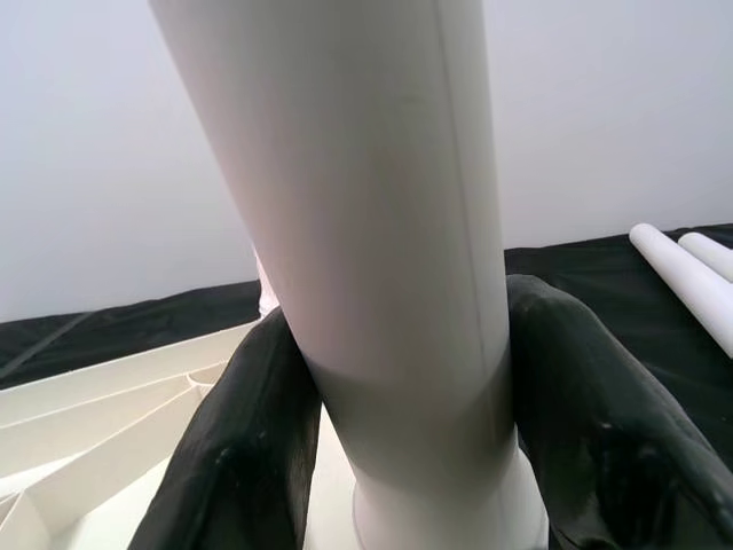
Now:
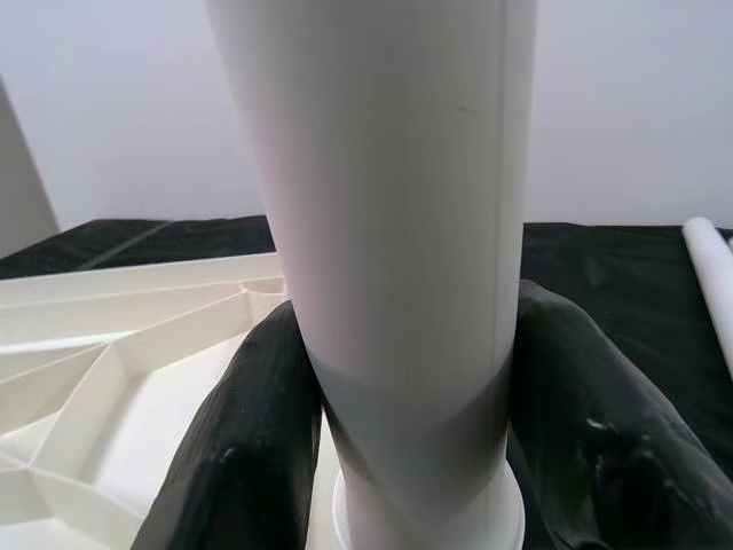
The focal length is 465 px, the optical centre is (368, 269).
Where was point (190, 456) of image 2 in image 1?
on the gripper
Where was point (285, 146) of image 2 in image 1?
moved
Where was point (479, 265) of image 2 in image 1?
moved
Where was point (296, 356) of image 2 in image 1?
on the gripper
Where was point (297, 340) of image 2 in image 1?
on the gripper
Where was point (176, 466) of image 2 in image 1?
on the gripper
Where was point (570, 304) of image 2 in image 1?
on the gripper
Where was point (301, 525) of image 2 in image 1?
on the gripper
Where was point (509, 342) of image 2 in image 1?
on the gripper
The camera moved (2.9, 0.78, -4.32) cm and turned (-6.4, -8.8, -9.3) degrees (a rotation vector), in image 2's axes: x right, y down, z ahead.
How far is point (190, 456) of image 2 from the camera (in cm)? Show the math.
Same point in image 1: it moves with the camera, so can't triangulate
Depth ≈ 5.9 cm
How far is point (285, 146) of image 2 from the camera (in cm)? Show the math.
Same point in image 1: it moved, so can't triangulate
Depth ≈ 5.5 cm
